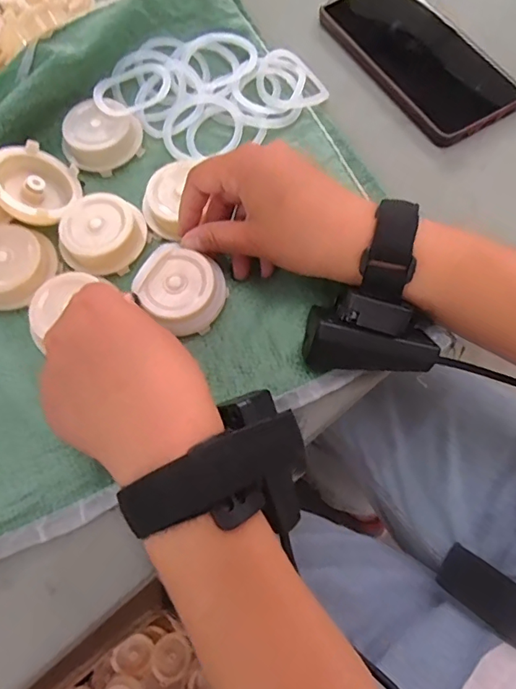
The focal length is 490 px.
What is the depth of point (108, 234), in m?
0.315
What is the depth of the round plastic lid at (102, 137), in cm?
34.7
